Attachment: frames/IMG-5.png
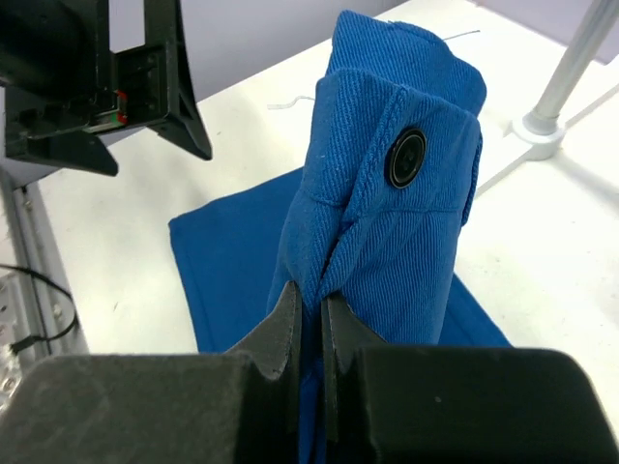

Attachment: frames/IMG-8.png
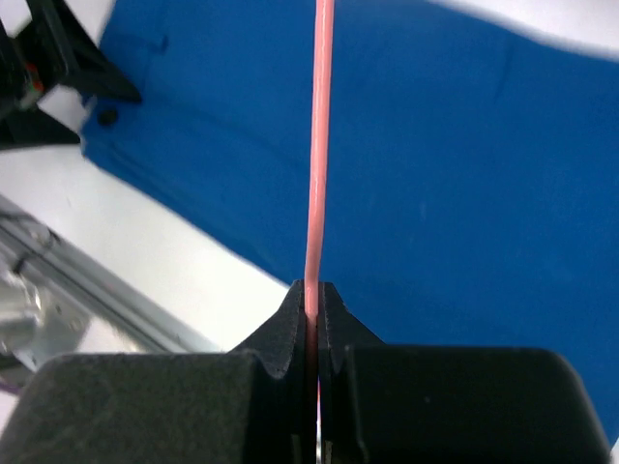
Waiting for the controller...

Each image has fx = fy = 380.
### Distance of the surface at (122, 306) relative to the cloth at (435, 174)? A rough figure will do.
12 in

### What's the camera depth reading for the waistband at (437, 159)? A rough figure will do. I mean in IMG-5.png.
5 in

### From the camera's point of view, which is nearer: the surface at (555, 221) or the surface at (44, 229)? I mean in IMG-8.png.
The surface at (555, 221)

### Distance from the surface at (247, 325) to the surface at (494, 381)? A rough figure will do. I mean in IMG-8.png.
12 in

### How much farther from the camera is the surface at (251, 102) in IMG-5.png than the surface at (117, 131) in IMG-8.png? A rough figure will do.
6 in

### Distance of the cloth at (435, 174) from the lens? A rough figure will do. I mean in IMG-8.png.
11 in

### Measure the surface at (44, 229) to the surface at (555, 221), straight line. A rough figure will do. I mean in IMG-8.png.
19 in

